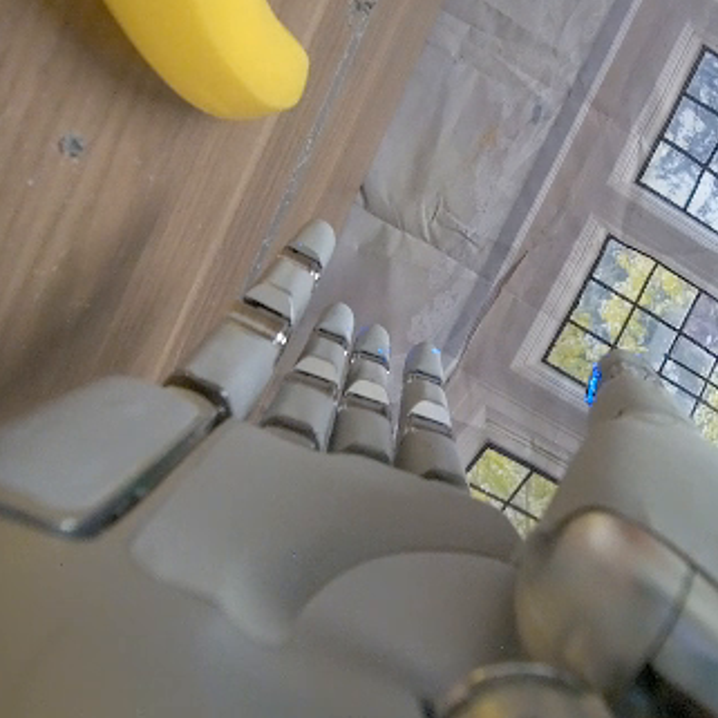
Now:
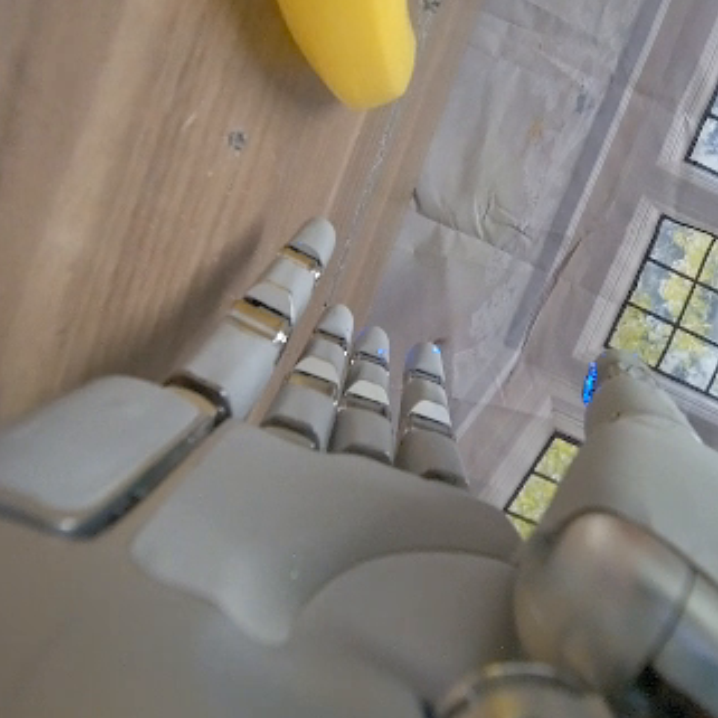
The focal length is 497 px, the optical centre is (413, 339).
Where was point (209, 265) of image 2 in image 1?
[45, 274]
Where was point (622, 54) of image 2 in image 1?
[582, 69]
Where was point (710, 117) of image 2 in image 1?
[663, 141]
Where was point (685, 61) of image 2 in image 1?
[641, 84]
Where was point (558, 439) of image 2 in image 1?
[489, 450]
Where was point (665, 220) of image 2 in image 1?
[611, 240]
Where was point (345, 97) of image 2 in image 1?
[206, 107]
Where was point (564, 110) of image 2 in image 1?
[520, 119]
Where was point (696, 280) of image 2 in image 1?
[636, 303]
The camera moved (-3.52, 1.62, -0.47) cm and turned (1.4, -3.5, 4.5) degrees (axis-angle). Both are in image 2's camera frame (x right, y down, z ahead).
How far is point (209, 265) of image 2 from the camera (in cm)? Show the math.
In image 1: (45, 274)
Lens distortion: small
Without the rotation = (45, 274) rotated by (-1.4, 3.5, -4.5) degrees = (87, 315)
Parallax in x = 87 - 209 = -122 px
Pixels from centre = 87 - 413 = -326 px
Depth = (focal length * move right - pixels from centre * move ahead) / parallax = (497 * (-3.52) - (-326) * (-0.47)) / (-122) = (-1749.44 - 153.22) / (-122) = -1902.66 / (-122) = 15.6 cm
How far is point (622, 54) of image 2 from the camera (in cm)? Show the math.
In image 1: (582, 69)
Lens distortion: small, but non-square pixels can throw off triangulation
Depth ~ 58.7 cm
